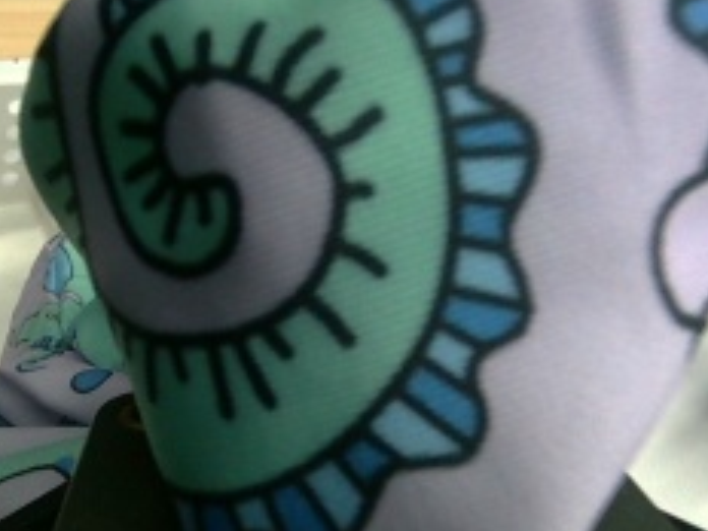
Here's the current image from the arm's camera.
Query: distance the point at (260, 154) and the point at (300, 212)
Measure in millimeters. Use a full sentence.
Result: The distance of the point at (260, 154) from the point at (300, 212) is about 5 mm.
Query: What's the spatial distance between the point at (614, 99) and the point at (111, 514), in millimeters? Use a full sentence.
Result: The vector from the point at (614, 99) to the point at (111, 514) has a length of 59 mm.
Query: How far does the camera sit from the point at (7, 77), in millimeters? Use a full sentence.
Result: As far as I can tell, the point at (7, 77) is 280 mm from the camera.
